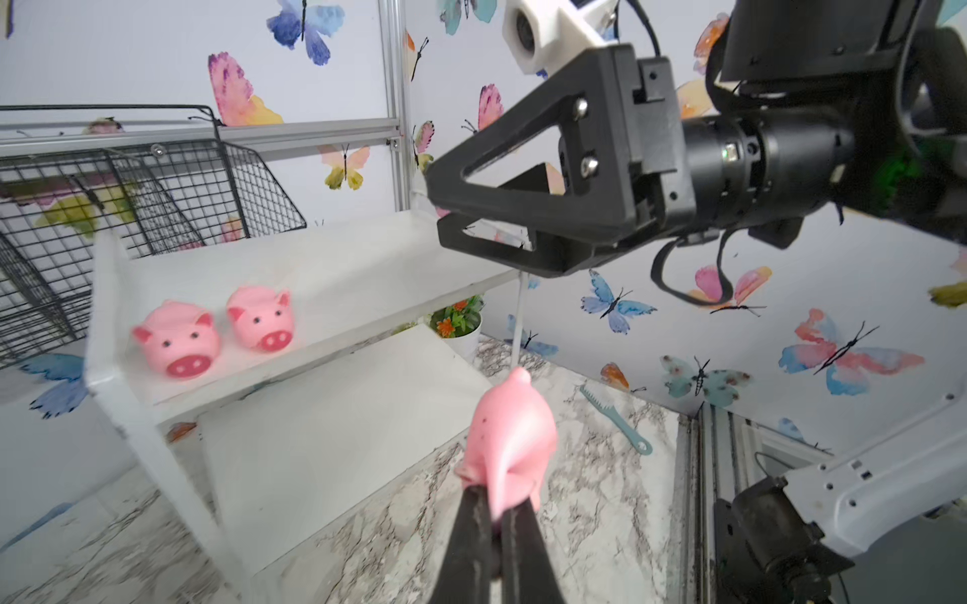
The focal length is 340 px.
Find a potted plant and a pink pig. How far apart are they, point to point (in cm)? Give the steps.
Potted plant: at (455, 321), depth ≈ 59.8 cm
Pink pig: at (176, 334), depth ≈ 17.3 cm
Difference in the image plane ≈ 10.2 cm
Depth difference = 59.8 − 17.3 = 42.5 cm
Total distance = √(difference in the image plane² + depth difference²) = √(10.2² + 42.5²) = 43.7 cm
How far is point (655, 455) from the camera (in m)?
0.58
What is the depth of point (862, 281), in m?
0.49
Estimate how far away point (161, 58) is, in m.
0.39
